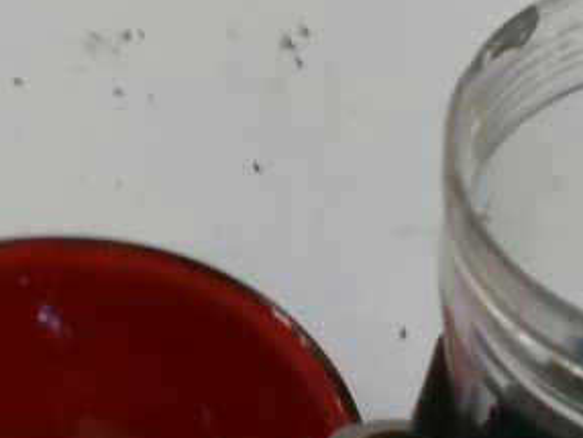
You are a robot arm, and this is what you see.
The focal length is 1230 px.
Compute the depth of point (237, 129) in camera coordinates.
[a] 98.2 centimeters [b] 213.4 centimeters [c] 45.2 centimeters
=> c
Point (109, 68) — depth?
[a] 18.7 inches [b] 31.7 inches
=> a
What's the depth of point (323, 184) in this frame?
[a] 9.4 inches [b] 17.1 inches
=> b
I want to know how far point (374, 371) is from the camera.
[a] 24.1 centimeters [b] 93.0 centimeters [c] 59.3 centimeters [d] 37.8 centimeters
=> d
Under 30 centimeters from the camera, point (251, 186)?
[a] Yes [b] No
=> b
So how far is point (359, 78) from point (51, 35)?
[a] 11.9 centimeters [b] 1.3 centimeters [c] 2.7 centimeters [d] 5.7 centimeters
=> a
